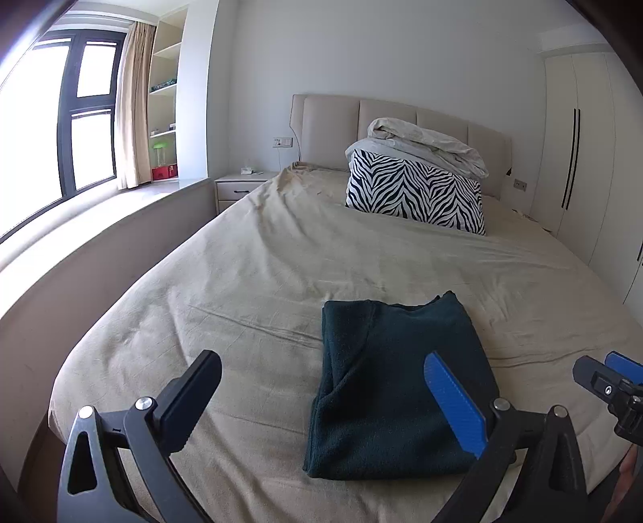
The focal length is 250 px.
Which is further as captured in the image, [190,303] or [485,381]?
[190,303]

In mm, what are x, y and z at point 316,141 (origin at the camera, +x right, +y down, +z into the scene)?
(-37, -1039, 1684)

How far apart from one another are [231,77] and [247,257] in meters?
2.06

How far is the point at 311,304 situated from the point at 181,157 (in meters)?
1.92

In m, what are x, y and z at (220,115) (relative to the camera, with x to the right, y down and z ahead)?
(-0.821, -1.325, 1.570)

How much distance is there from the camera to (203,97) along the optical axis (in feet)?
4.33

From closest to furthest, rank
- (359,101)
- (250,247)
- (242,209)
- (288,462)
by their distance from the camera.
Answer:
(288,462), (250,247), (242,209), (359,101)

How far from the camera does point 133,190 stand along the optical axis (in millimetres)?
1521

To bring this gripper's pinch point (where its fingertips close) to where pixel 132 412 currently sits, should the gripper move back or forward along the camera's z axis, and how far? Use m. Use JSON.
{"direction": "back", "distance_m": 0.076}

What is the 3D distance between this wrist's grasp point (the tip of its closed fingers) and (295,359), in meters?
0.18

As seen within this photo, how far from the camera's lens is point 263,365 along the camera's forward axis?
11.02 inches

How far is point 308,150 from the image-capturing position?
172.5 cm

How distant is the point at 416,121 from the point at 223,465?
2.09m

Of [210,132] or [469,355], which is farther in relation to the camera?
[210,132]

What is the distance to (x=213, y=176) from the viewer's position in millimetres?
1732

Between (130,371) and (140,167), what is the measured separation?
7.087 feet

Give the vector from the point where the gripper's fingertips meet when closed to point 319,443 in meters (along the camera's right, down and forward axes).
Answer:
(-0.002, 0.115, 0.056)

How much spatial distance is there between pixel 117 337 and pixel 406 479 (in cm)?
41.8

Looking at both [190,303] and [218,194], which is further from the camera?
[218,194]

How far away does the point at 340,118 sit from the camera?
1577 millimetres

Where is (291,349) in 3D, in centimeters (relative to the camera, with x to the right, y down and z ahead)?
(-3.8, 9.3, 30.9)

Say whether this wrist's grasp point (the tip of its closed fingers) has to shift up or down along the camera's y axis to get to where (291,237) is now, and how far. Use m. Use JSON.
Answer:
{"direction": "up", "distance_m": 0.138}

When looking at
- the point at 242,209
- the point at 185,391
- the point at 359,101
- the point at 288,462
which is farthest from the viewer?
the point at 359,101

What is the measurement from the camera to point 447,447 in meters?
0.18

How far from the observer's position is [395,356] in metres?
0.27

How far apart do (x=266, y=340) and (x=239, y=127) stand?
2076 millimetres

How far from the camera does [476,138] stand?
148.9cm
